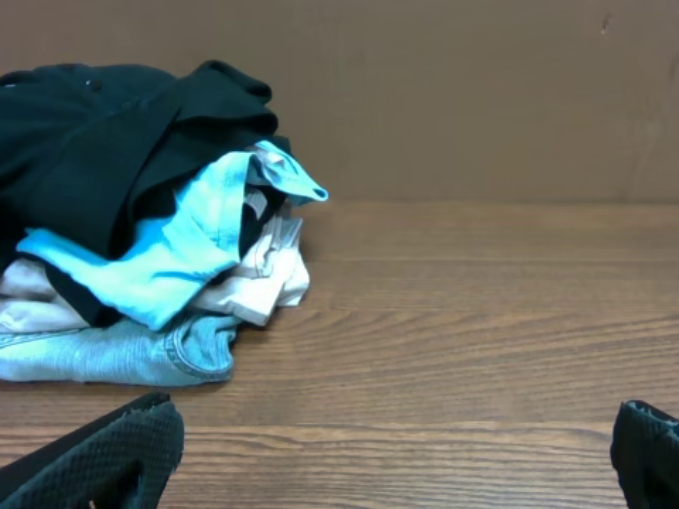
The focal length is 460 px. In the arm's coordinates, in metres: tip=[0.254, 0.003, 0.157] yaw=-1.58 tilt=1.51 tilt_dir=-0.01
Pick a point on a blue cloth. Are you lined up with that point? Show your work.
Blue cloth: at (146, 283)
Where the gripper would land, going straight down: below the picture
Offset right in the picture ≈ -0.160 m
Offset up in the picture ≈ 0.184 m
Picture right, in the arm's axes = (cos(yaw), sin(yaw)) = (cos(-1.58), sin(-1.58)) = (-0.009, -1.000)
Picture up, in the arm's axes = (-sin(yaw), cos(yaw)) = (1.000, -0.009)
Move = offset right · picture right + offset up · picture up = -0.160 · (-0.009, -1.000) + 0.184 · (1.000, -0.009) = (0.185, 0.158) m
New position = tip + move = (0.254, 0.003) + (0.185, 0.158) = (0.439, 0.161) m
Distance to move = √(0.185² + 0.158²) = 0.243 m
Lined up (within 0.02 m)? 0.243 ≥ 0.02, so no
